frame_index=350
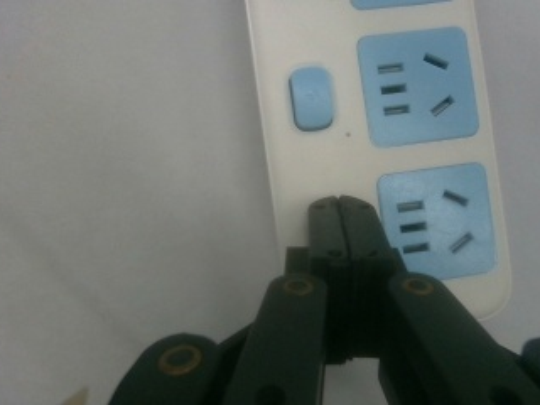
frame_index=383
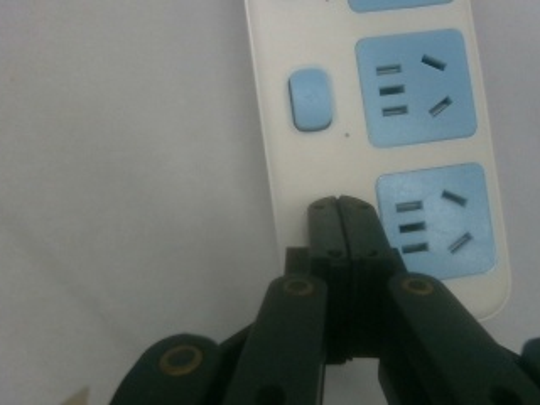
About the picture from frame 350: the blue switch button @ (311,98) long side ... 0.7 inches.
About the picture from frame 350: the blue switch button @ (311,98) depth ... 4.2 inches.
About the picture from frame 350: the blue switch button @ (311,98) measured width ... 0.4 inches.
